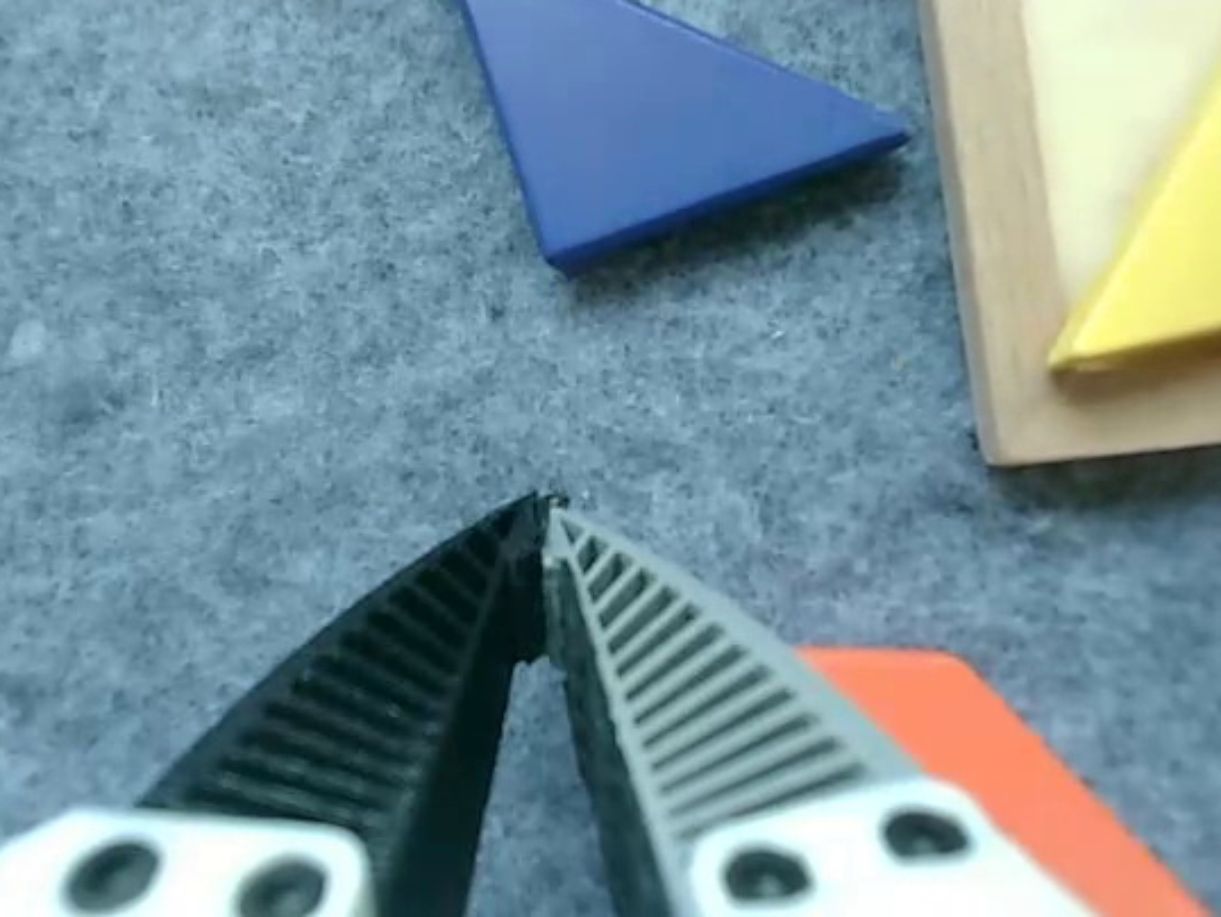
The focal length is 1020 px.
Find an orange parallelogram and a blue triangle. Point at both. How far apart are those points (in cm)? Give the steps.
Orange parallelogram: at (1013, 784), depth ≈ 11.4 cm
Blue triangle: at (638, 110), depth ≈ 12.5 cm
Offset in the image plane ≈ 8.8 cm
Depth offset = 12.5 - 11.4 = 1.1 cm
Distance = √(offset in the image plane² + depth offset²) = √(8.8² + 1.1²) = 8.9 cm
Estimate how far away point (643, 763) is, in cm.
8.0
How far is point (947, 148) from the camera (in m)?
0.123
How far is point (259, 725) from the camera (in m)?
0.085
